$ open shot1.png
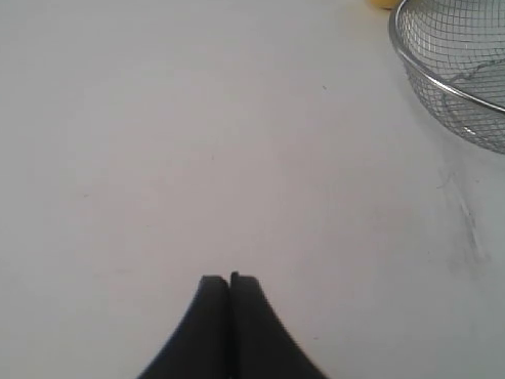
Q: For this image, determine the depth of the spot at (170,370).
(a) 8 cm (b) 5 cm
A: (a) 8 cm
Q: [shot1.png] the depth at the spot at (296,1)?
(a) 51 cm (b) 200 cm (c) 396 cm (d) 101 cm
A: (a) 51 cm
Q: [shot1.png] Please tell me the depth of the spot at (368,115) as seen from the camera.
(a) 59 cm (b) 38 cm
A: (b) 38 cm
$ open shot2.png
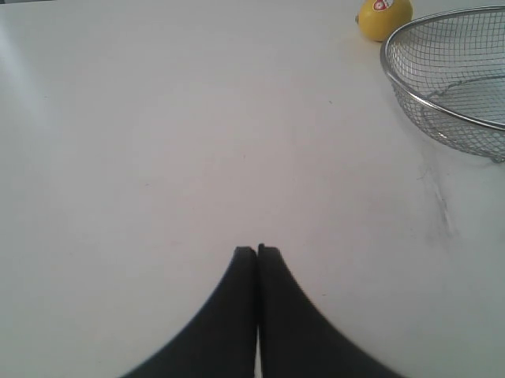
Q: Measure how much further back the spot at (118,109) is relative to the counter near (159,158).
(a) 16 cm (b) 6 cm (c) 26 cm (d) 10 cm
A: (b) 6 cm
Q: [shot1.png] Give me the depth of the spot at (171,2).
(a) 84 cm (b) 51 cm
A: (b) 51 cm
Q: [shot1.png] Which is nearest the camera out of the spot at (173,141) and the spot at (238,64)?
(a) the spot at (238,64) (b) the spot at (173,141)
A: (b) the spot at (173,141)
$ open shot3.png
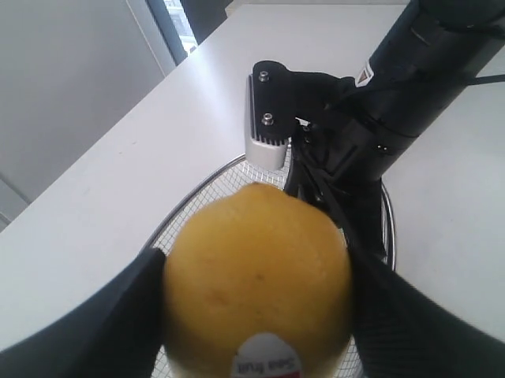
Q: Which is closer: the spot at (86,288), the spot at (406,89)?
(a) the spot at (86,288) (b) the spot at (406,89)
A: (b) the spot at (406,89)
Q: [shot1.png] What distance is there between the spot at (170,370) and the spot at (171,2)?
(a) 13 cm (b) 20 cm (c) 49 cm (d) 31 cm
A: (c) 49 cm
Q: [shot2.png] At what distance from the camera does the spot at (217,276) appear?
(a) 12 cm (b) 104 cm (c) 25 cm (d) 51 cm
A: (c) 25 cm
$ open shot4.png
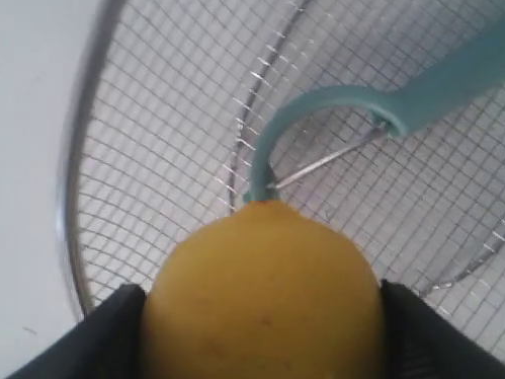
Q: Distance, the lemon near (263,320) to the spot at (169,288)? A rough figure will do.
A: 2 cm
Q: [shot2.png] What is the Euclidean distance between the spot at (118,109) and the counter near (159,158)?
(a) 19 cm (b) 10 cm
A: (b) 10 cm
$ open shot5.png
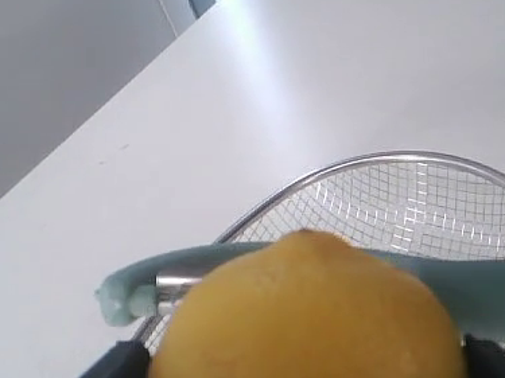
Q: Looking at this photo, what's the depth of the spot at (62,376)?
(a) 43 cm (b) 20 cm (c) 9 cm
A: (a) 43 cm
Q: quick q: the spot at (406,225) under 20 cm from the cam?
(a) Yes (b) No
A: (b) No
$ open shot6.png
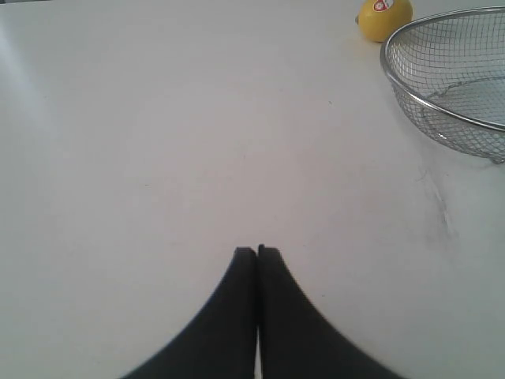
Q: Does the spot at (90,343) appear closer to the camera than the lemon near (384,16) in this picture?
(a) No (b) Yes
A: (b) Yes
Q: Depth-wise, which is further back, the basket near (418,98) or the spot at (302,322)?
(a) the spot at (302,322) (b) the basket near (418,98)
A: (b) the basket near (418,98)
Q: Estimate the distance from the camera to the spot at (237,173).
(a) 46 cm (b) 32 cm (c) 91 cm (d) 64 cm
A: (b) 32 cm
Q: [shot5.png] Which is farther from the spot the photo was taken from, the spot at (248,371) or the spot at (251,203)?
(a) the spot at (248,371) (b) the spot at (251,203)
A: (b) the spot at (251,203)
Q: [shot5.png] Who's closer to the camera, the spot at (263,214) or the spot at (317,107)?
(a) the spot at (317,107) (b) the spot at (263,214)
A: (b) the spot at (263,214)
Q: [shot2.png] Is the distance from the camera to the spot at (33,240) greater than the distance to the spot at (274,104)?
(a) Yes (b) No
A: (b) No
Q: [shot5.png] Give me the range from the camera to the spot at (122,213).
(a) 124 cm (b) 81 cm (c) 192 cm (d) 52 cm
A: (d) 52 cm
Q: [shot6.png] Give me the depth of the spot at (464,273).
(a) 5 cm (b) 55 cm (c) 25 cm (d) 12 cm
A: (c) 25 cm
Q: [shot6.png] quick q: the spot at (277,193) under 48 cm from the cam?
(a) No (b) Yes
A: (b) Yes
